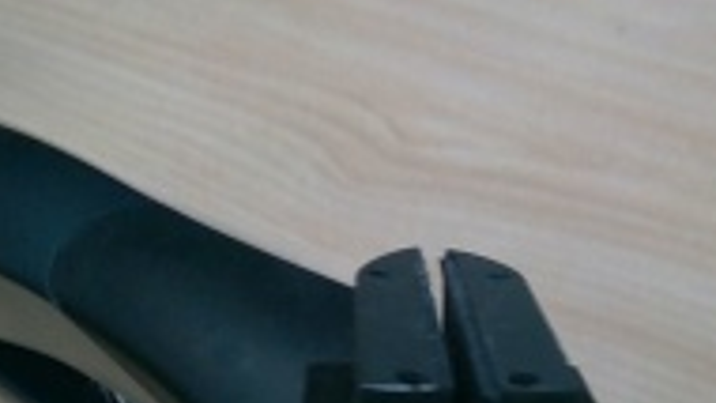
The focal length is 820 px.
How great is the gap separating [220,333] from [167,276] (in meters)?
0.02

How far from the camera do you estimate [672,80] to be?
0.29 meters

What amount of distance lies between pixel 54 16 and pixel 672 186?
11.39 inches

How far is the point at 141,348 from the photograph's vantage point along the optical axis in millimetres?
149

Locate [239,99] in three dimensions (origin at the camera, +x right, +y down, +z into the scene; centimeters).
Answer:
(-4.6, -3.9, 32.0)

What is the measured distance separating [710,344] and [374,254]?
9.7 centimetres

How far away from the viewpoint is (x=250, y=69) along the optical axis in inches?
13.16

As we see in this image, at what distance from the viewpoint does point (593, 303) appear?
22.3cm

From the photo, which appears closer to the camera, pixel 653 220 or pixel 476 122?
pixel 653 220

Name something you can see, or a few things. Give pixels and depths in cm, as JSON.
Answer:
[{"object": "stapler", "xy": [77, 284], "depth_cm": 16.4}]

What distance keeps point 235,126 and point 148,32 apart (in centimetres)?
9.0

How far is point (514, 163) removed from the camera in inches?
10.63

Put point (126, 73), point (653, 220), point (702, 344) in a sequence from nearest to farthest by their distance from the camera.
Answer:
point (702, 344)
point (653, 220)
point (126, 73)

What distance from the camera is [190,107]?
321 mm

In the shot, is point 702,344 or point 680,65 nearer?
point 702,344

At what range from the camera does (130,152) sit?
11.98 inches

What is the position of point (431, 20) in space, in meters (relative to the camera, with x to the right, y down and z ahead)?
(0.030, -0.073, 0.342)

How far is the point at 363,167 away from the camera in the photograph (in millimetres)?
280
